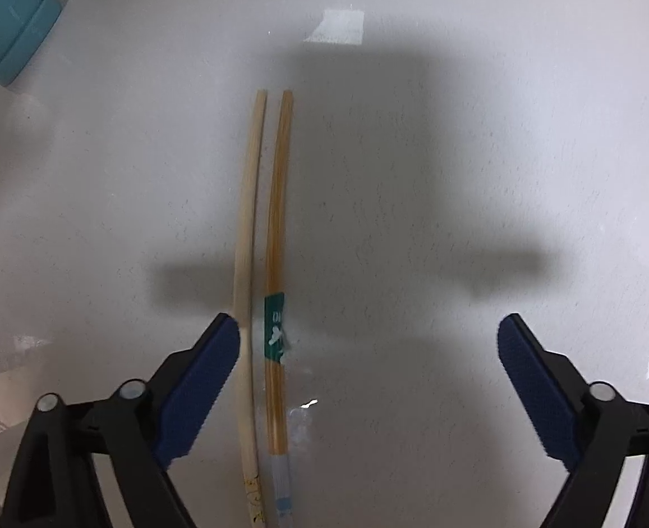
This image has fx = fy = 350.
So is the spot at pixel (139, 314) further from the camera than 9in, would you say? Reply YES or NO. NO.
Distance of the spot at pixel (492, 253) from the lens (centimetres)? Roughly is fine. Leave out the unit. 14
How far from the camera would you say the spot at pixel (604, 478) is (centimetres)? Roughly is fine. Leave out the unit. 4
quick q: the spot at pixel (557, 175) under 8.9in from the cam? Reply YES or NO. YES.
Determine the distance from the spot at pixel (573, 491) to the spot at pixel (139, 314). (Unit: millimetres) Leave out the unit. 167
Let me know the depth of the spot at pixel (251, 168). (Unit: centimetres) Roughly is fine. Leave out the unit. 14
